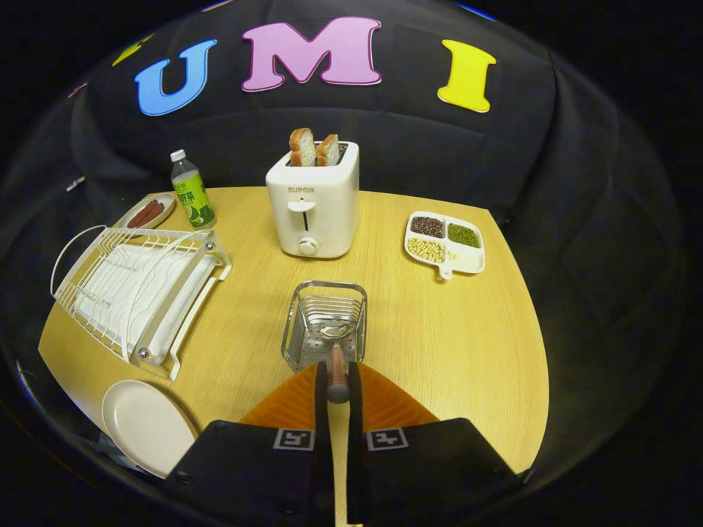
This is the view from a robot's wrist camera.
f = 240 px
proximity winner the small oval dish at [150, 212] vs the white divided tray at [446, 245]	white divided tray
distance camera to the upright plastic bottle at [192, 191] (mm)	373
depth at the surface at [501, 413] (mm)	194
